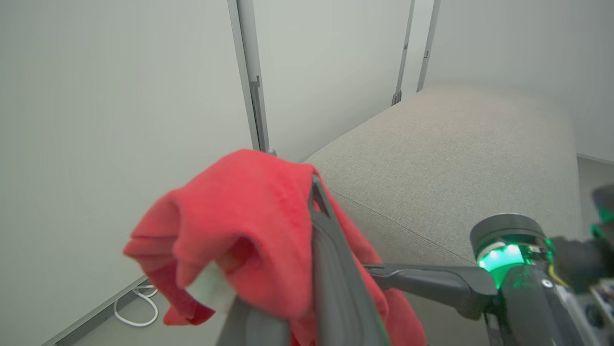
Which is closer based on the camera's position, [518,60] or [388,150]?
[388,150]

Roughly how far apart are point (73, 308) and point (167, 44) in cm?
64.9

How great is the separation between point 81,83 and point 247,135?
16.17 inches

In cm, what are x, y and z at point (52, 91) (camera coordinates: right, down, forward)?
(-44.4, -12.9, 38.3)

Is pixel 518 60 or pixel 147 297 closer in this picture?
pixel 147 297

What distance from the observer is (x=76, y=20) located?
1.236ft

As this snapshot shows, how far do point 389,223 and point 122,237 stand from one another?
0.615m

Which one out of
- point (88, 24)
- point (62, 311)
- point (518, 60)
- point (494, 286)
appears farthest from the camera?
point (518, 60)

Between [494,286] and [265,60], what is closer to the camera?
[494,286]

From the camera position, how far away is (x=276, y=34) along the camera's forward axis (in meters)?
0.694

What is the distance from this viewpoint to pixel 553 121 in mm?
677

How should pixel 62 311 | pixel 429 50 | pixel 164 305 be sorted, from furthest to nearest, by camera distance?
pixel 429 50, pixel 164 305, pixel 62 311

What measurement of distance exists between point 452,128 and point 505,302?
0.628 meters

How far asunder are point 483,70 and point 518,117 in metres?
0.537

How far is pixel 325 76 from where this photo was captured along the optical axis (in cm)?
93.3

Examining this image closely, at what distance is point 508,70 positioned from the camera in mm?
1009

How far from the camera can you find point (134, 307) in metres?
0.626

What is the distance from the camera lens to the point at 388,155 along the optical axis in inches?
21.42

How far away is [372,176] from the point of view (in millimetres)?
493

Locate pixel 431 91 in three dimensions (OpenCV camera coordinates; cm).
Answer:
(53.9, -31.9, 100.8)

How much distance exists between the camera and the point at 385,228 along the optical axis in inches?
16.52

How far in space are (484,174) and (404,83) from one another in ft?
3.676

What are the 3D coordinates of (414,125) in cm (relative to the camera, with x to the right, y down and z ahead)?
(30.7, -11.4, 67.0)
